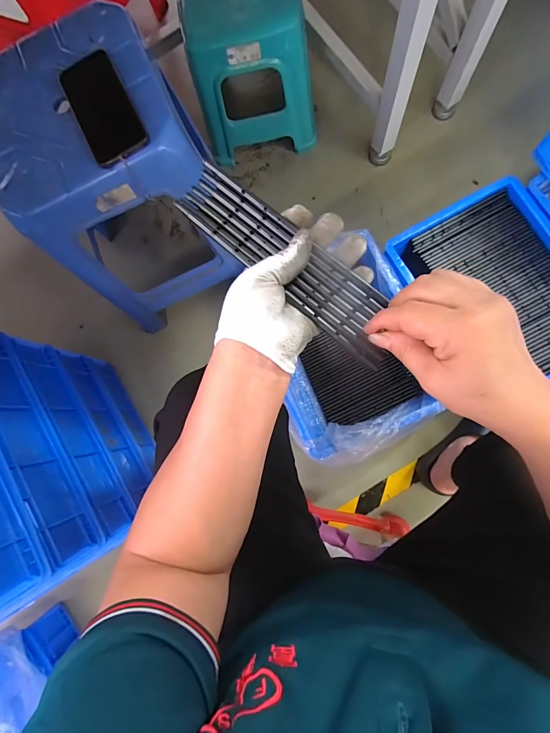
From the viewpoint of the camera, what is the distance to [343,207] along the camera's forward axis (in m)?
0.837

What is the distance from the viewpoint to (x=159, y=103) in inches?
17.40

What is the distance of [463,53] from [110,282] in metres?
0.888

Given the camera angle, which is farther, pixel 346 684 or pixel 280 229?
pixel 280 229

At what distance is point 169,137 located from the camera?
44.4cm

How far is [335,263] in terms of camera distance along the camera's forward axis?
286 millimetres

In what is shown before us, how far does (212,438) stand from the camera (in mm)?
259

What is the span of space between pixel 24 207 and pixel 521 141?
1.073 metres

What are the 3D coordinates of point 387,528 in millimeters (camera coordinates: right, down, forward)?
(221, 319, 654)

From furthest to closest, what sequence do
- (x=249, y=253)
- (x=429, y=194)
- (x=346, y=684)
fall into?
(x=429, y=194)
(x=249, y=253)
(x=346, y=684)

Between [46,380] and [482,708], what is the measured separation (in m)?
0.680

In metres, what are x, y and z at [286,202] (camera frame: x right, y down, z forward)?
(0.030, -0.428, 0.865)

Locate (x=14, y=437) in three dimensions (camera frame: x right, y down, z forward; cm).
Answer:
(-36.2, 9.8, 46.2)

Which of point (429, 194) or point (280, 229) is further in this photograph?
point (429, 194)

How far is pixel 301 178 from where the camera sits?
87.2 cm

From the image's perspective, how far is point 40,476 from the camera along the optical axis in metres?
0.472

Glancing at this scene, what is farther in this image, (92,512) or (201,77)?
(201,77)

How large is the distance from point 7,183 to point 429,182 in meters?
0.880

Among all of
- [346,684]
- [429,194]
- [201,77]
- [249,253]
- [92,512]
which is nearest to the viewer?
[346,684]

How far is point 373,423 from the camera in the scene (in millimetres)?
652

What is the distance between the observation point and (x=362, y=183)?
0.855 meters

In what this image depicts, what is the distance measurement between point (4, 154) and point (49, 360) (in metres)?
0.335

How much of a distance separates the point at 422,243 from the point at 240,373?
2.101 feet
